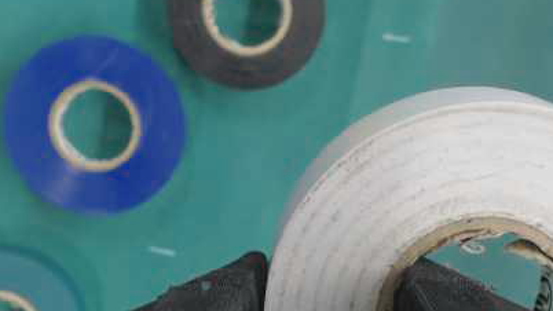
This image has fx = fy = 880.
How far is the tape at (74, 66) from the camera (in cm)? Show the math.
Physical size ≈ 7.6 cm
Edges: (4, 123), (183, 123)
Apparent size = 183 - 4 = 179 px
Depth = focal length * physical size / apparent size = 880 * 7.6 / 179 = 37.4 cm
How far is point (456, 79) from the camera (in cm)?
41.8
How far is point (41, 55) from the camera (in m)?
0.372
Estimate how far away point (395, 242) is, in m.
0.145
